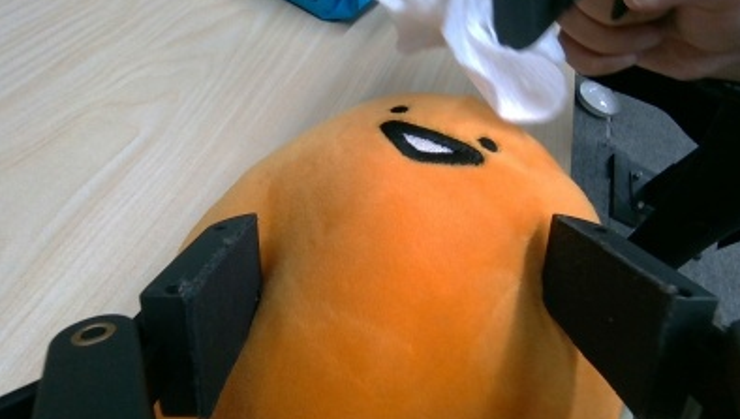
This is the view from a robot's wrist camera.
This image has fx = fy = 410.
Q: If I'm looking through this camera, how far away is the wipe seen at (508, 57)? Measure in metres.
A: Around 0.133 metres.
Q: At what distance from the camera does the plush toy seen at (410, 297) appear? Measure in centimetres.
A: Depth: 10.2 centimetres.
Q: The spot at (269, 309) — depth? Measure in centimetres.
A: About 9.2 centimetres.
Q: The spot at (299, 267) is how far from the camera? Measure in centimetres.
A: It's 9.3 centimetres away.
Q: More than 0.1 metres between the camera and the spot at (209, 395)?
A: No.
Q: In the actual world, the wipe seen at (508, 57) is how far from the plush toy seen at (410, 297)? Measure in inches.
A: It comes to 3.4 inches.
